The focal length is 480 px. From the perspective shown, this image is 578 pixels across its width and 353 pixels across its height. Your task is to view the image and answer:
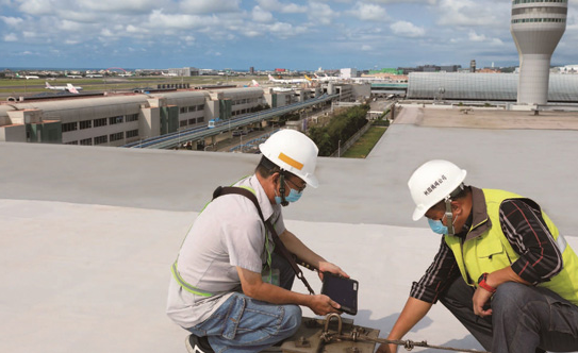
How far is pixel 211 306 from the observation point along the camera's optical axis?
264 cm

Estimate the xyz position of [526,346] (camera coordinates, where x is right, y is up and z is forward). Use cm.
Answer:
(110, -78, 234)

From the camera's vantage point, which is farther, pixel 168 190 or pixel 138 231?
pixel 168 190

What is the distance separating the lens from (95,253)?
467cm

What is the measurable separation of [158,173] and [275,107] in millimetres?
64716

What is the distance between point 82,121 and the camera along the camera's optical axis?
105ft

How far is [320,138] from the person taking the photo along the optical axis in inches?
1699

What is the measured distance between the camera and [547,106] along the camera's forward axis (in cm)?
7060

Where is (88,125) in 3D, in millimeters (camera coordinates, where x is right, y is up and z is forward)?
(-13751, 3493, 32854)

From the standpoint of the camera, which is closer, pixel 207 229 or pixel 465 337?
pixel 207 229

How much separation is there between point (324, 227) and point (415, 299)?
284 cm

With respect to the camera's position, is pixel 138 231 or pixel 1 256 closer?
pixel 1 256

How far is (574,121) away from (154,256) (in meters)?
21.7

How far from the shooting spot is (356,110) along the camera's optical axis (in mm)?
63072

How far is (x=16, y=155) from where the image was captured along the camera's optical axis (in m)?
8.92

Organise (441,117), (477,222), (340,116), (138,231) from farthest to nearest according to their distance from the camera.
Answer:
(340,116) → (441,117) → (138,231) → (477,222)

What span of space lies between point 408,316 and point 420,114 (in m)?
26.3

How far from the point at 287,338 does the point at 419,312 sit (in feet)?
2.45

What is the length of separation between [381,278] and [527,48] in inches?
3049

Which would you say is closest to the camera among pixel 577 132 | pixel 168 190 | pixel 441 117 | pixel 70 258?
pixel 70 258

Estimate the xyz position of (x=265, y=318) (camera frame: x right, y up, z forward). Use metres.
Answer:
(-0.13, -0.75, 2.64)

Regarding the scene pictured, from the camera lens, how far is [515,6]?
2716 inches

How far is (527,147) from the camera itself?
11424mm
